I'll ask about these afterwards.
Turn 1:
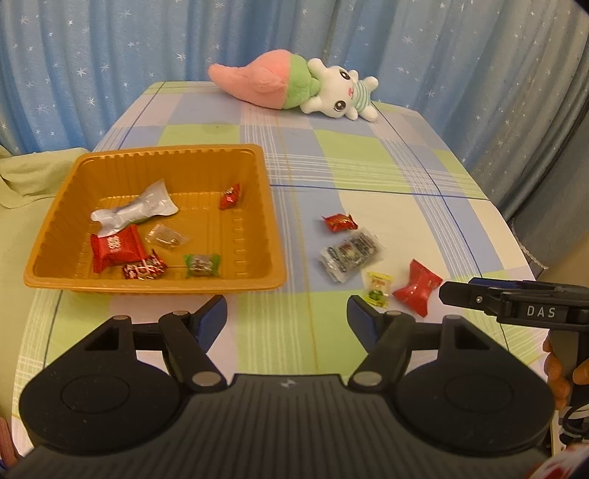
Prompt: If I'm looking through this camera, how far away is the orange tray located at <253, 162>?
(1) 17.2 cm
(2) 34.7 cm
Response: (2) 34.7 cm

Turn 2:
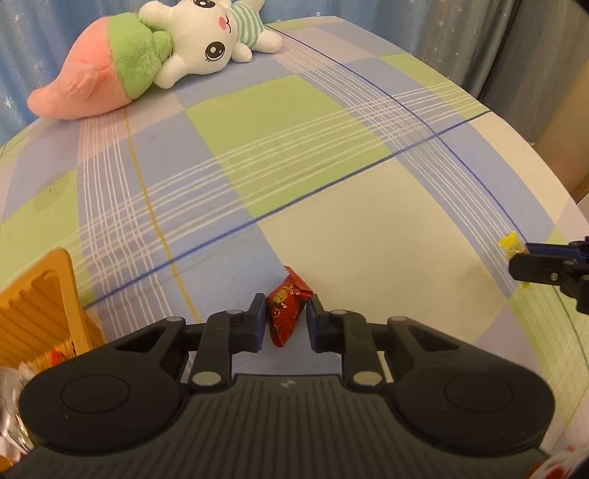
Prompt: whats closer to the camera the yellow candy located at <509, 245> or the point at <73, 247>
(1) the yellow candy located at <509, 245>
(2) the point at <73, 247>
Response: (1) the yellow candy located at <509, 245>

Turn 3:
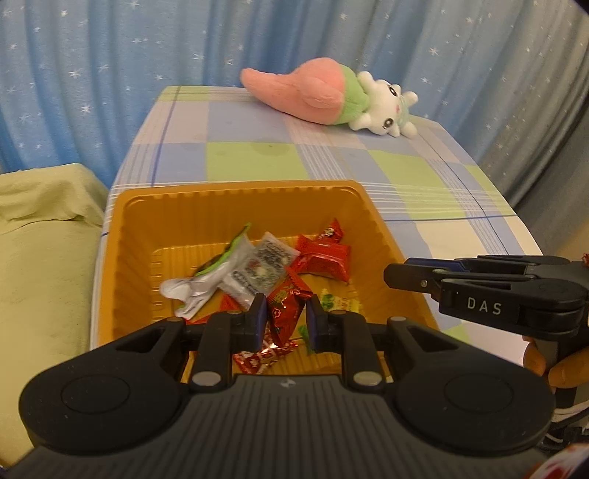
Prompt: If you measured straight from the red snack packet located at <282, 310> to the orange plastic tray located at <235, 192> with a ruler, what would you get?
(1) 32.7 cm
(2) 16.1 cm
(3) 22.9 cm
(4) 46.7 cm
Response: (2) 16.1 cm

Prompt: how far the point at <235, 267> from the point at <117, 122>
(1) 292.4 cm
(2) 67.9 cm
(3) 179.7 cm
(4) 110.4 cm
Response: (2) 67.9 cm

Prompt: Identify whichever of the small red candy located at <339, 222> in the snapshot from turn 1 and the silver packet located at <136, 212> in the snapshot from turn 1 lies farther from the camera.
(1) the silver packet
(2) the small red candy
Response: (2) the small red candy

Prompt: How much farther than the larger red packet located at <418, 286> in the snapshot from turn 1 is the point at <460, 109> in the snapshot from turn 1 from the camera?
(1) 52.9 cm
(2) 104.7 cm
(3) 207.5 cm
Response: (1) 52.9 cm

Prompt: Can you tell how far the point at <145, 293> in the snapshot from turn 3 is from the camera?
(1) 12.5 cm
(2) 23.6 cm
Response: (2) 23.6 cm

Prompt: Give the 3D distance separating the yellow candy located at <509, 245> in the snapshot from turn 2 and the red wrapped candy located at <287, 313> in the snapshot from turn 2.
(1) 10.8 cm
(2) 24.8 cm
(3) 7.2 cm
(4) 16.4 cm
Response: (4) 16.4 cm

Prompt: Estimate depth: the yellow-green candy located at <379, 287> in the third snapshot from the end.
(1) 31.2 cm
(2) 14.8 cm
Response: (1) 31.2 cm

